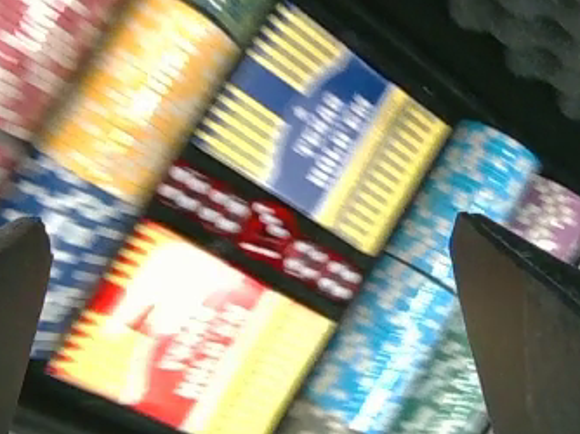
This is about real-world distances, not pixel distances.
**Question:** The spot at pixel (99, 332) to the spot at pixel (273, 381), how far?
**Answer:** Best guess: 7.3 centimetres.

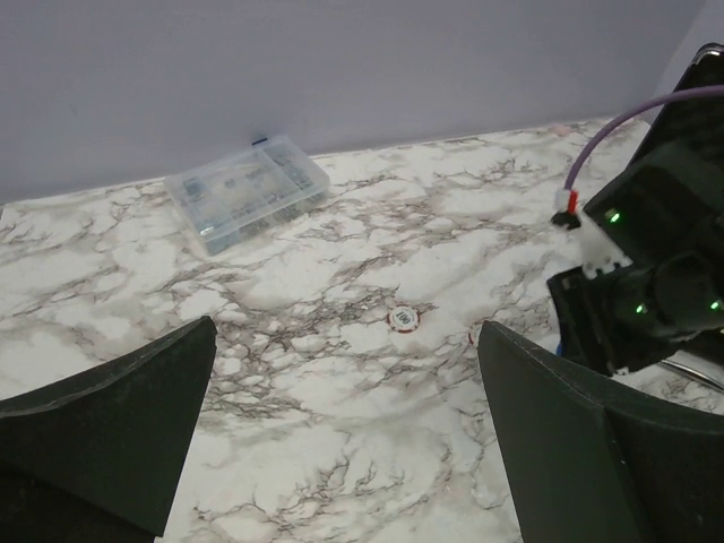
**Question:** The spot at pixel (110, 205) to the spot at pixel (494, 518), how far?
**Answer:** Best guess: 64.1 centimetres.

